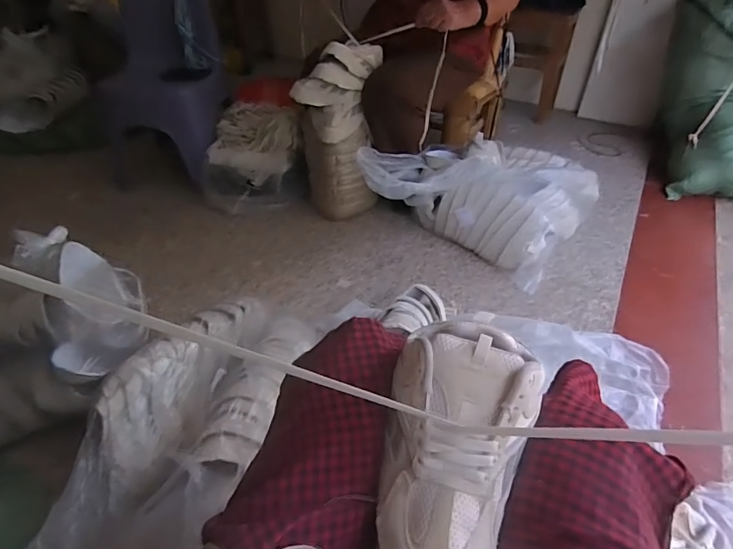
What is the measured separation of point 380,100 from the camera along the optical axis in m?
1.191

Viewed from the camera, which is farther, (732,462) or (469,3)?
(469,3)

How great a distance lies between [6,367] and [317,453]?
2.289 ft

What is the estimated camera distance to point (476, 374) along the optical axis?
0.370 meters

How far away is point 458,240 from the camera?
4.134 feet

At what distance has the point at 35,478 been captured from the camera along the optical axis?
31.18 inches

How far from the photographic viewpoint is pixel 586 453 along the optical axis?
0.357m

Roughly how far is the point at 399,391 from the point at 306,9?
1.224 metres

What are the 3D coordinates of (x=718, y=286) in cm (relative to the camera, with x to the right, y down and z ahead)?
(87.1, 3.0, 114.8)

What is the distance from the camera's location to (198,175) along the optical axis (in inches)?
55.43

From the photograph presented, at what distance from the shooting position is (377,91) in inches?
46.68

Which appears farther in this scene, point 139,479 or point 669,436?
point 139,479

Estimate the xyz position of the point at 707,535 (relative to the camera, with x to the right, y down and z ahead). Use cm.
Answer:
(47.4, 36.4, 64.6)

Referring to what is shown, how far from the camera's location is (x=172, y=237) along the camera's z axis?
1.282 meters

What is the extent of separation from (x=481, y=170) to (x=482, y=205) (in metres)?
0.090

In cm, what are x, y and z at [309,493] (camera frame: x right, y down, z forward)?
(-4.5, 17.1, 36.2)

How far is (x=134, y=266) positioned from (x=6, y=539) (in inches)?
26.30

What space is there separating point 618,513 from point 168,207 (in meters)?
1.350

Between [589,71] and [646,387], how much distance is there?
138.7 centimetres

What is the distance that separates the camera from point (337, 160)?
49.02 inches

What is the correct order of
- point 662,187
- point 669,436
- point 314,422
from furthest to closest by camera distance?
1. point 662,187
2. point 314,422
3. point 669,436

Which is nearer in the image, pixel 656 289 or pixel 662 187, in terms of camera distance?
pixel 656 289

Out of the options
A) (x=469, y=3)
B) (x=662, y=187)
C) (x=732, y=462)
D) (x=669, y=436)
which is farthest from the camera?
(x=662, y=187)
